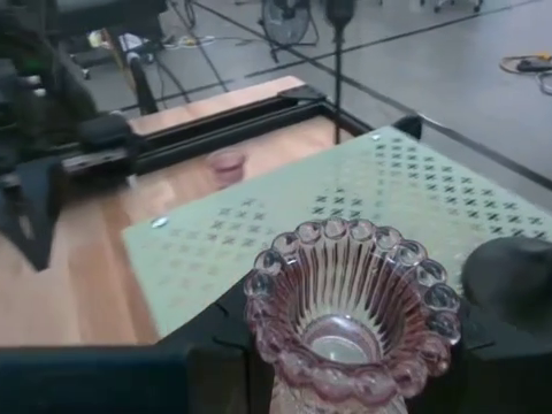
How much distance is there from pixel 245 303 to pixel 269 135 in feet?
1.673

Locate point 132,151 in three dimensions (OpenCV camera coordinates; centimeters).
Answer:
(-12.8, -5.0, 34.5)

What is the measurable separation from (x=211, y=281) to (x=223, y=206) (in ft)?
0.192

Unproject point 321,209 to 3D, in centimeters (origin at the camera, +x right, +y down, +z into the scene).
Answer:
(2.8, 0.2, 22.6)

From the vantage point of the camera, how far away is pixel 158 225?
0.227 m

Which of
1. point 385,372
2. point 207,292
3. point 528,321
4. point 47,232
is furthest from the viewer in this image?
point 47,232

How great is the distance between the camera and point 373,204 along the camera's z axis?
0.227 m

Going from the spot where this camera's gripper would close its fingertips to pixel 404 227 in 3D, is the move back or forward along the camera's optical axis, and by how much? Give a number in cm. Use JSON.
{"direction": "forward", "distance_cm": 10.3}

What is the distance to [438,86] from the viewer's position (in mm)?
2584

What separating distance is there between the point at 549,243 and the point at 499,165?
78.07 inches

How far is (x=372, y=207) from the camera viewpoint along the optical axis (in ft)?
0.737

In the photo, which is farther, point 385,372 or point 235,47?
point 235,47

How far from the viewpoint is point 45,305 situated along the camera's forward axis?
0.361 meters

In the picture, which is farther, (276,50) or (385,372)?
(276,50)

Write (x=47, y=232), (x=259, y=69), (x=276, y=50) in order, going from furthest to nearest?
(x=276, y=50) → (x=259, y=69) → (x=47, y=232)

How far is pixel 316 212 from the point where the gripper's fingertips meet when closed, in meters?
0.119

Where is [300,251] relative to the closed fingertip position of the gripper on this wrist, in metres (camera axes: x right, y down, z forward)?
(-0.011, -0.010, -0.025)

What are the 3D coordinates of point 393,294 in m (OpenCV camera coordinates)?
(0.025, 0.019, 0.079)

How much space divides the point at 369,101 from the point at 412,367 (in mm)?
2598

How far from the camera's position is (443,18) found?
372.6 cm

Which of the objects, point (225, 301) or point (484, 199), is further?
point (484, 199)

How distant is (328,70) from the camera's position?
2.968 m

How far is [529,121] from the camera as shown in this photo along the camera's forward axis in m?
2.149

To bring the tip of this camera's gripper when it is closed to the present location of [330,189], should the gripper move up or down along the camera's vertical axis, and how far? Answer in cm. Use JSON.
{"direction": "up", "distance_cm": 3.1}

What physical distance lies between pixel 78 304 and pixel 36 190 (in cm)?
12.5

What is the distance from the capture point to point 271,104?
61.3cm
